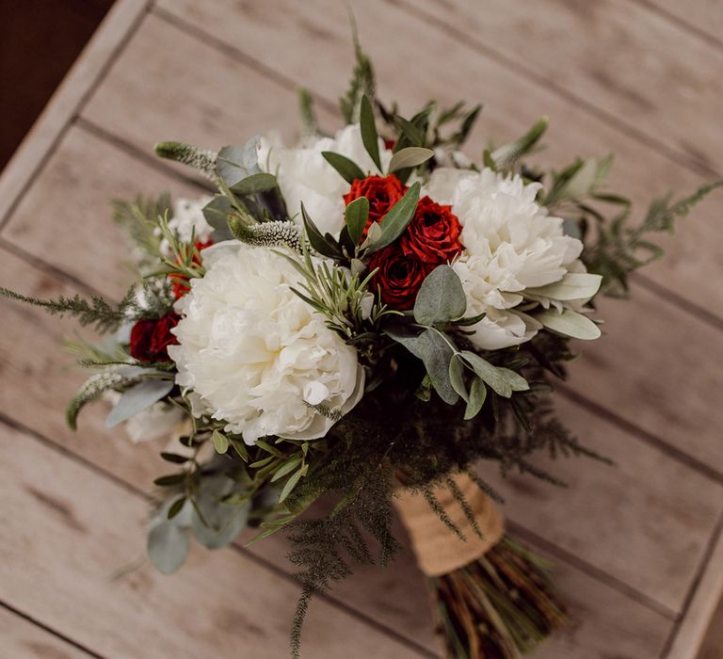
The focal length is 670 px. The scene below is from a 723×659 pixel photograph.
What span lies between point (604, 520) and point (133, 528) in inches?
24.6

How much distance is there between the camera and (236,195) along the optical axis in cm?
58

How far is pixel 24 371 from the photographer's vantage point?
891mm

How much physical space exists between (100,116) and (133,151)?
0.07m

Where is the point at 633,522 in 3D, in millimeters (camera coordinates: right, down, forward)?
(366, 261, 904)

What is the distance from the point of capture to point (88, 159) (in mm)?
939

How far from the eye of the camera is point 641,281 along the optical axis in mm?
963

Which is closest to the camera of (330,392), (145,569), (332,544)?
(330,392)

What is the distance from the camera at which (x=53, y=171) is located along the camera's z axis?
932 mm

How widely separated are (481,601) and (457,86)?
28.5 inches

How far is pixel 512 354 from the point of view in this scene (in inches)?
23.2

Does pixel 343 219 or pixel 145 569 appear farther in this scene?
pixel 145 569

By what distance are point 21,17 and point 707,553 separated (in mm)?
1524

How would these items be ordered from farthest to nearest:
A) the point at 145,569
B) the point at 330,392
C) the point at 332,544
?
the point at 145,569 → the point at 332,544 → the point at 330,392

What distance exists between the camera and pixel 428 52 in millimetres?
1005

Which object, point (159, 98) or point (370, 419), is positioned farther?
point (159, 98)

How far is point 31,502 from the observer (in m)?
0.87

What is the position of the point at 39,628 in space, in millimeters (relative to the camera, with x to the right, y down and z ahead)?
(-403, 374, 838)

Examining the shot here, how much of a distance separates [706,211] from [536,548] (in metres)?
0.55

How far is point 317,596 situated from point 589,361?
49 centimetres

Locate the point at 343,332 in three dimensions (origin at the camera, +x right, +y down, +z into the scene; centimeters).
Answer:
(-1, 0, 53)

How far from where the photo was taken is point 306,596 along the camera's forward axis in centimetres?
59
